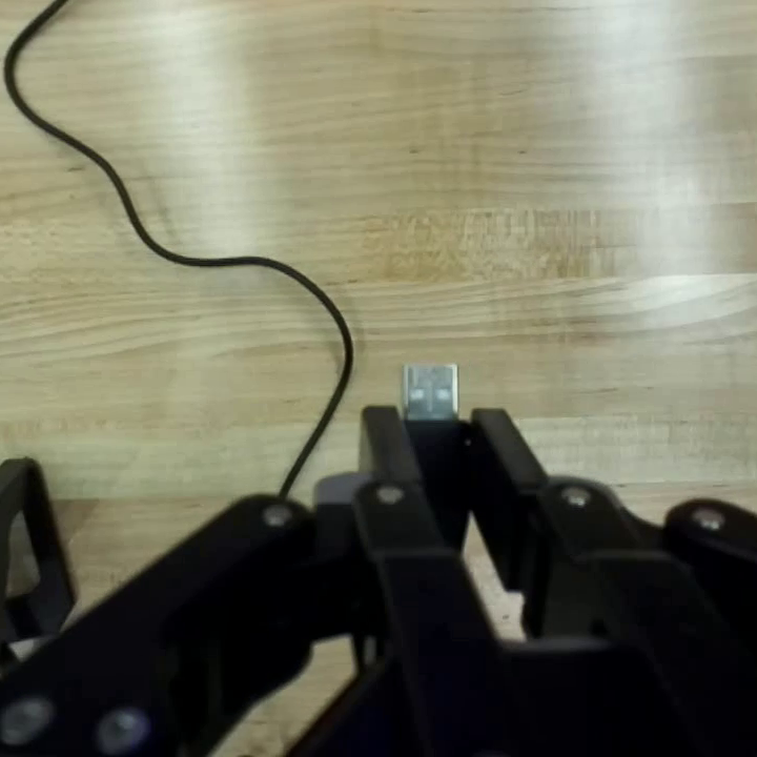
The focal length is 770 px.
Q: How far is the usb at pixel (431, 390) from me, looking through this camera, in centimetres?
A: 17.1 cm from the camera.
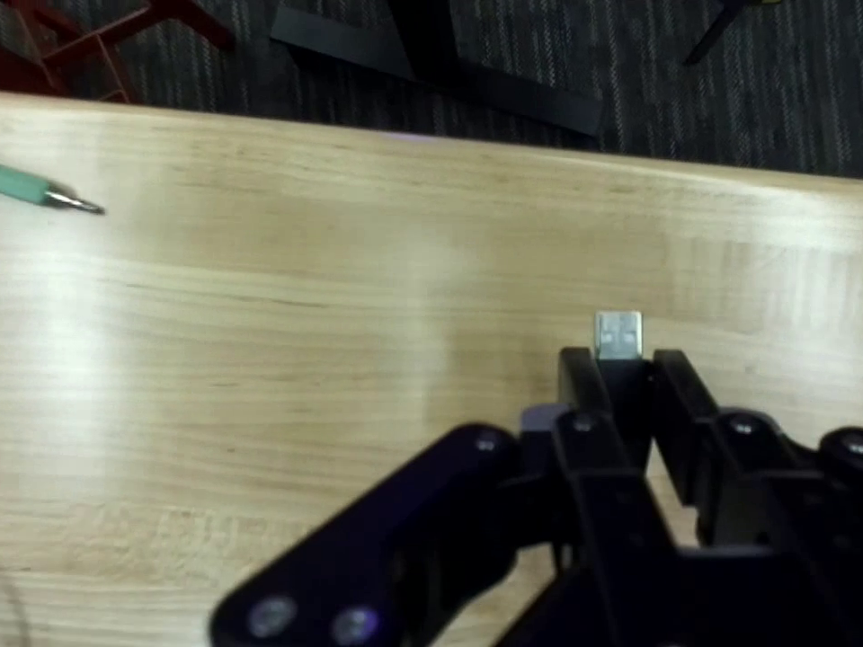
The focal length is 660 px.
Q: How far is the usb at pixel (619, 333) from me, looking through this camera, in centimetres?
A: 16.9 cm from the camera.
